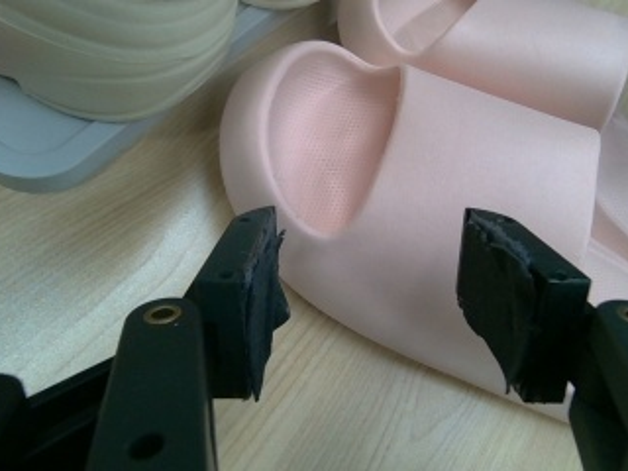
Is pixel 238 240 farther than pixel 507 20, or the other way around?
pixel 507 20

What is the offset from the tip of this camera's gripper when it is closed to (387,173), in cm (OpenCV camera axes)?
(1.1, -2.3, 3.1)

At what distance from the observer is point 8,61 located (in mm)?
145

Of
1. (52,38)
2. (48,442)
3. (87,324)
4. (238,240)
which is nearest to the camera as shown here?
(48,442)

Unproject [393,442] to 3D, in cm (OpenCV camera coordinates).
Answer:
(3.2, 8.3, 17.0)

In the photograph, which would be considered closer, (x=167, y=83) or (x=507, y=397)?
(x=167, y=83)

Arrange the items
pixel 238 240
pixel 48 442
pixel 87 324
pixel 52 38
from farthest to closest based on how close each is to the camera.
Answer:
pixel 87 324, pixel 52 38, pixel 238 240, pixel 48 442

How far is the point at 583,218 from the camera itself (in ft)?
0.480

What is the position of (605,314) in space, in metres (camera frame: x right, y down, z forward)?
(0.048, 0.013, 0.068)

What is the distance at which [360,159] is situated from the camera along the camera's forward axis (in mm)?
172

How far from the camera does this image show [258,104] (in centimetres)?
15.6

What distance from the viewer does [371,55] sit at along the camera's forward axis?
215mm

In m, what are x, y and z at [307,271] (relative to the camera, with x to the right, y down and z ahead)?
(-0.002, 0.013, 0.156)

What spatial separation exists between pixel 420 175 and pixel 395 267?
0.032m

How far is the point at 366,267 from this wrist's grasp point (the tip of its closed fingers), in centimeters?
3.8

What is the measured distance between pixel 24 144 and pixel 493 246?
158mm

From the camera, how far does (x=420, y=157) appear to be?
0.473 ft

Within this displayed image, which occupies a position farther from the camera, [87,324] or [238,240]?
[87,324]

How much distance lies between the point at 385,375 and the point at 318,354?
3.1 cm

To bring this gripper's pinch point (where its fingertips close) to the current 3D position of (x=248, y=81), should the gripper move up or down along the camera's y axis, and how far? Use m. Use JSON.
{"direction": "up", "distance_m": 0.060}

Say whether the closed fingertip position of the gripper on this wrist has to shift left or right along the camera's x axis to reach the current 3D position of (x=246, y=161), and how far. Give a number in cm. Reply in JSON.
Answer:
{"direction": "left", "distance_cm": 3.7}

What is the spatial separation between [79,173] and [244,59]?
9.6cm

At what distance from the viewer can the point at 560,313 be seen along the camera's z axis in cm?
7.2

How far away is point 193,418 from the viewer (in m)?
0.052

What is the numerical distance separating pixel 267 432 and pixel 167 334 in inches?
4.14

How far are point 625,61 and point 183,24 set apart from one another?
0.594 feet

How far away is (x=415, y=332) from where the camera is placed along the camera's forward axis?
15.9cm
